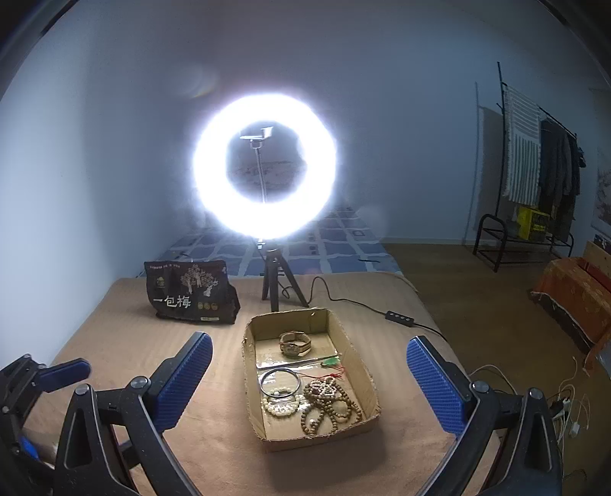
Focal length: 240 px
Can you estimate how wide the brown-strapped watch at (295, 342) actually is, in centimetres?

about 6.0 centimetres

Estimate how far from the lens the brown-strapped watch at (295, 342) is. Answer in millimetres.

about 460 millimetres

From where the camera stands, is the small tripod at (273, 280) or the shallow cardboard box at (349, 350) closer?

the shallow cardboard box

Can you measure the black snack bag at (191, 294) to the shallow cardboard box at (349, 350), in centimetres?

about 37.7 centimetres

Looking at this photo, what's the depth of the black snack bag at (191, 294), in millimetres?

about 505 millimetres

